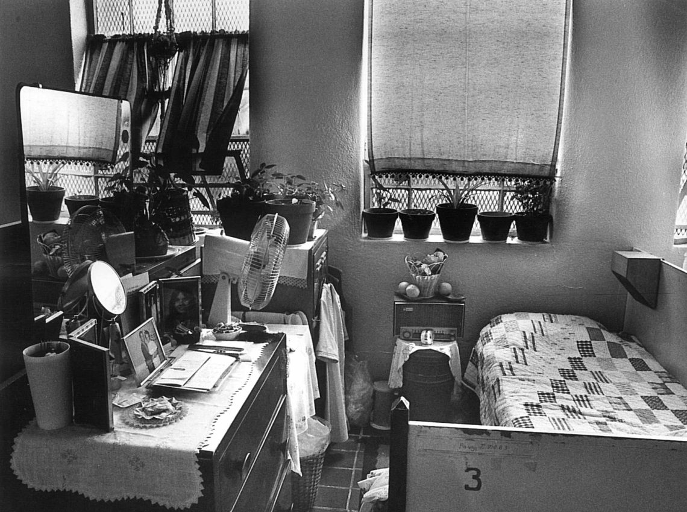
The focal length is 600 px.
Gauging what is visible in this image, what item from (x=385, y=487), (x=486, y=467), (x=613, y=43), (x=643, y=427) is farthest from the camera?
(x=613, y=43)

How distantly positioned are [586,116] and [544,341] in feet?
4.90

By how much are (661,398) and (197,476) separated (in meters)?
2.44

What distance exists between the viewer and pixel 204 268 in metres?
2.65

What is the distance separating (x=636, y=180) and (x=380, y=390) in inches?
85.7

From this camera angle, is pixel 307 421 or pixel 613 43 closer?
pixel 307 421

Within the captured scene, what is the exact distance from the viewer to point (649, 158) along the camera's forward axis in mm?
3875

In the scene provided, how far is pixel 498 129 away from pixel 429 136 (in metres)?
0.45

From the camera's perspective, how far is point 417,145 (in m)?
4.03

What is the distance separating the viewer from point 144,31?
387 cm

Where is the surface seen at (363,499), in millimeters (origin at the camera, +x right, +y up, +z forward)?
(71, -849, 2080)

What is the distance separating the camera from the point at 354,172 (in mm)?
4008

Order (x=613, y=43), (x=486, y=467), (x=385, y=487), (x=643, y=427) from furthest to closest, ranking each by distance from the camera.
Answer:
1. (x=613, y=43)
2. (x=643, y=427)
3. (x=385, y=487)
4. (x=486, y=467)

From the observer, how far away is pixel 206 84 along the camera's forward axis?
3.85 m

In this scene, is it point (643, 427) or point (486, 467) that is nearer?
point (486, 467)

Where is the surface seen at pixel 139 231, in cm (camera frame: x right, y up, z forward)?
(-81, 10, 238)

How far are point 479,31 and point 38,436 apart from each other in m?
3.42

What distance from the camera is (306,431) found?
3014mm

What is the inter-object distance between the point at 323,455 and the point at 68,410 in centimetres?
158

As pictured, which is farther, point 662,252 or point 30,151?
point 662,252

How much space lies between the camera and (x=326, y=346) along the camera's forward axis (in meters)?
3.34

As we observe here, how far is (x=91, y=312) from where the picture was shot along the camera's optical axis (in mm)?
1978

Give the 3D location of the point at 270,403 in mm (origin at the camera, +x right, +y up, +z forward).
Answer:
(-278, -565, 2277)
